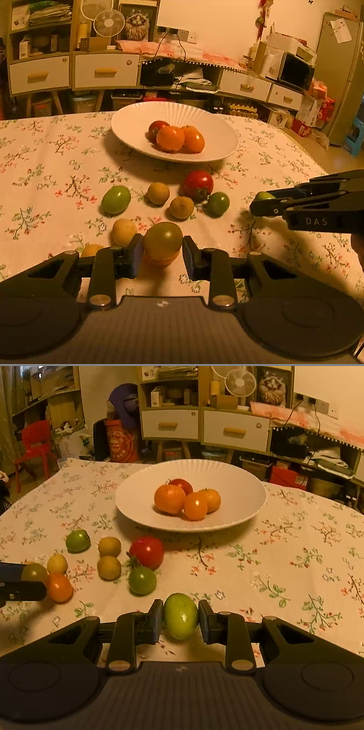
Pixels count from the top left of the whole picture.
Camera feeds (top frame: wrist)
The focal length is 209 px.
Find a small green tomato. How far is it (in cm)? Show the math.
Pixel: (217, 205)
Opposite edges: (210, 216), (224, 192)
Span in pixels = √((224 - 210)² + (216 - 192)²) = 28 px
Physical span ≈ 3.3 cm
Distance from the camera = focal length × physical span / span in pixels = 209 × 3.3 / 28 = 24.6 cm
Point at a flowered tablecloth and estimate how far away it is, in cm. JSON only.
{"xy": [29, 174], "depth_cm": 25.4}
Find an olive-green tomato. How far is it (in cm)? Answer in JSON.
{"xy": [163, 240], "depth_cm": 14.5}
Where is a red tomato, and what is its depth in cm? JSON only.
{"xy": [198, 185], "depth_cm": 24.7}
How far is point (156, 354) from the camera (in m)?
0.039
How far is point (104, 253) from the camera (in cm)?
9.7
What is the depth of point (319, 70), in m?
1.316
